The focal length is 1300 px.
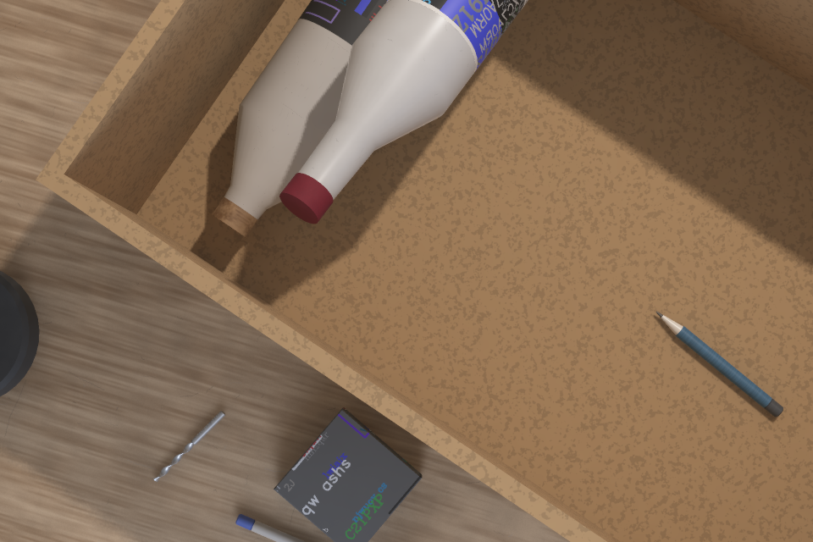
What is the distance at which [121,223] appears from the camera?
792 mm

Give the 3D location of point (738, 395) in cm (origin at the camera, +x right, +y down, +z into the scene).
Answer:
(25.6, 9.6, 100.2)

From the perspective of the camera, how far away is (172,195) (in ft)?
3.32

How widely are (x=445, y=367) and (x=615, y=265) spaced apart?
15.4 centimetres

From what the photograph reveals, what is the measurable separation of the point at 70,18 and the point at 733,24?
0.52m

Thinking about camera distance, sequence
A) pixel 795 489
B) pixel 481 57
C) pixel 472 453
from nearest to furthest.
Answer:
pixel 472 453, pixel 481 57, pixel 795 489

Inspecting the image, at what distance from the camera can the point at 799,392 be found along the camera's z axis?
1.00 metres

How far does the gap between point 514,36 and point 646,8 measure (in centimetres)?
10.7

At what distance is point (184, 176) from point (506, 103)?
10.17 inches

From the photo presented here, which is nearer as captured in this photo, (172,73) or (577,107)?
(172,73)

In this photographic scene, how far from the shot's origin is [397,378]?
1.00 metres

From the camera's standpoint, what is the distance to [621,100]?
1018mm

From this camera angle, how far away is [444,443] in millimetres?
783

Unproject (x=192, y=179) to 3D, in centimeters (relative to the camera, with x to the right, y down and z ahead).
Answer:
(-16.7, -7.1, 101.3)

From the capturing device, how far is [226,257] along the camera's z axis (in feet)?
3.31

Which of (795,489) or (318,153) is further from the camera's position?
(795,489)

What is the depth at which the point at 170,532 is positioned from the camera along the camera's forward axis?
1.00m
